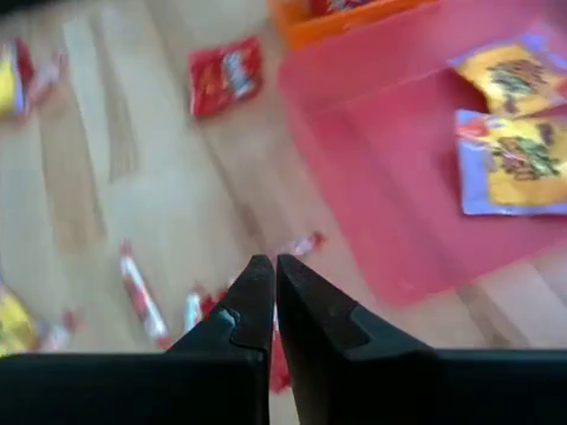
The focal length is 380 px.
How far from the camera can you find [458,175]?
299 mm

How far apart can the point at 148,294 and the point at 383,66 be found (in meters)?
0.255

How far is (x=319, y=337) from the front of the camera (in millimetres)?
72

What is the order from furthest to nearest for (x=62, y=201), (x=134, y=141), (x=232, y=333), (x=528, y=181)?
(x=134, y=141) → (x=62, y=201) → (x=528, y=181) → (x=232, y=333)

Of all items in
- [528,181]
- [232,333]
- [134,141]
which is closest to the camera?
[232,333]

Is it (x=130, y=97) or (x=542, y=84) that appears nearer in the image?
(x=542, y=84)

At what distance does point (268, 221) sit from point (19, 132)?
257mm

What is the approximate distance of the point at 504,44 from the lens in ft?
1.121

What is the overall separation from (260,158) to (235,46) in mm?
125

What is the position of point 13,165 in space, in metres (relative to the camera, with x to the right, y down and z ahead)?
(-0.243, -0.042, 0.321)

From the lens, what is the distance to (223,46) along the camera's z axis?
0.360m

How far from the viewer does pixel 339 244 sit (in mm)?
278

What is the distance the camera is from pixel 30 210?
0.299 metres

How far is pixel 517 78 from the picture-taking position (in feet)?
1.050

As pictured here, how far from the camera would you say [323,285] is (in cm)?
8.8

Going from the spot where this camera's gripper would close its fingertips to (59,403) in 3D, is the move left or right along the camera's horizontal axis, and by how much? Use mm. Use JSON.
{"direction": "left", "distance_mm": 20}

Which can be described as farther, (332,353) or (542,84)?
(542,84)

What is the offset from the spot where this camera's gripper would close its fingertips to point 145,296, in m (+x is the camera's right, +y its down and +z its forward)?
(-0.094, 0.040, 0.145)

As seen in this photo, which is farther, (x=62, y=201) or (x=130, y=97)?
(x=130, y=97)

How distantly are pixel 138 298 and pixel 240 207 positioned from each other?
0.099 m

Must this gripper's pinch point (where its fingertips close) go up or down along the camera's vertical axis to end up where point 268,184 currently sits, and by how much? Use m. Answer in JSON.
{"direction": "up", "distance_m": 0.040}

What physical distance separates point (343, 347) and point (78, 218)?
0.952 feet

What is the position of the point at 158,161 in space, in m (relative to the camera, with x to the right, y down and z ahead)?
(-0.106, -0.043, 0.316)

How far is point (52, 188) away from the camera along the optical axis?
0.309m

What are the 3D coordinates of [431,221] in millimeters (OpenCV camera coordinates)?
(104, 6, 283)

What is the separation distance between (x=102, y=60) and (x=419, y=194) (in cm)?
33.0

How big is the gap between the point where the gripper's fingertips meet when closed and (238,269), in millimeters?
166
